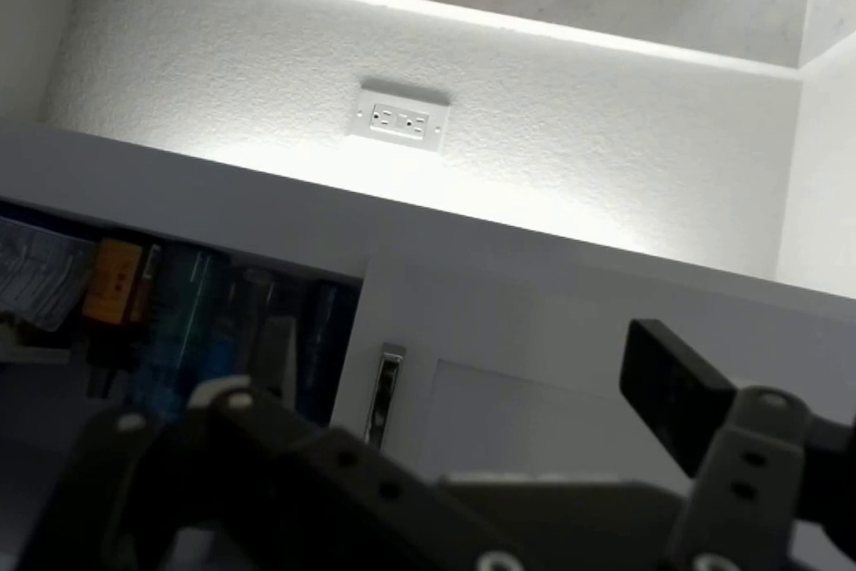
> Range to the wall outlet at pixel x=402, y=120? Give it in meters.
approx. 0.758m
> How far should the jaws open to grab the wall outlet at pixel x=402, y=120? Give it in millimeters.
approx. 59mm
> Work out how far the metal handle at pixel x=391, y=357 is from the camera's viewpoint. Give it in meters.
approx. 0.356m
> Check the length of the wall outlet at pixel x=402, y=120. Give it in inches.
approx. 4.4in
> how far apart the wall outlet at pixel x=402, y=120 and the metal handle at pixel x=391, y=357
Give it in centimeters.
approx. 46.9cm
